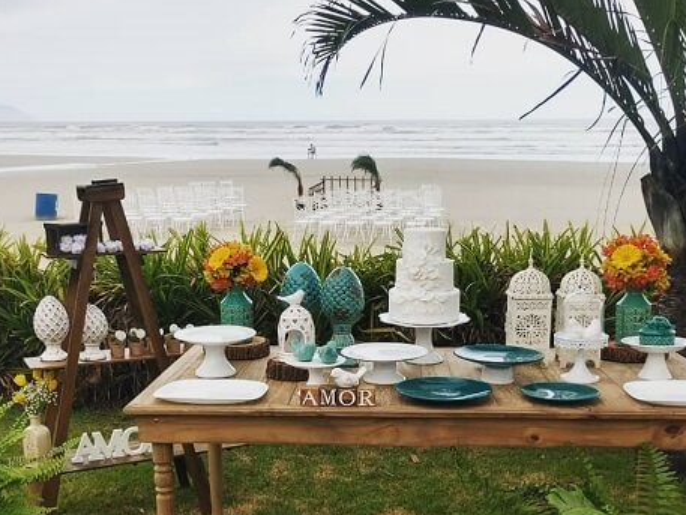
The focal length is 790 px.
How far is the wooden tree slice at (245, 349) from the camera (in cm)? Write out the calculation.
Edge pixels: (228, 358), (269, 342)
True size ≈ 18.1 cm
Size in the image = sqrt((269 - 228)^2 + (358 - 342)^2) = 44 px
Distance = focal length * true size / size in the image = 790 * 18.1 / 44 = 325.0 cm
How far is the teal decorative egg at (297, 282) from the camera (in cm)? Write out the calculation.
Edge pixels: (308, 263), (308, 310)
True size ≈ 19.1 cm
Size in the image = 310 - 263 = 47 px
Distance = focal length * true size / size in the image = 790 * 19.1 / 47 = 321.0 cm
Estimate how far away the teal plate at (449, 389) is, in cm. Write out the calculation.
Edge pixels: (396, 391), (492, 391)
True size ≈ 31.9 cm
Size in the image = 492 - 396 = 96 px
Distance = focal length * true size / size in the image = 790 * 31.9 / 96 = 262.5 cm
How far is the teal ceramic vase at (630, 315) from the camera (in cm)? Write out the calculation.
Edge pixels: (633, 289), (633, 336)
True size ≈ 18.4 cm
Size in the image = 336 - 289 = 47 px
Distance = focal length * true size / size in the image = 790 * 18.4 / 47 = 309.3 cm
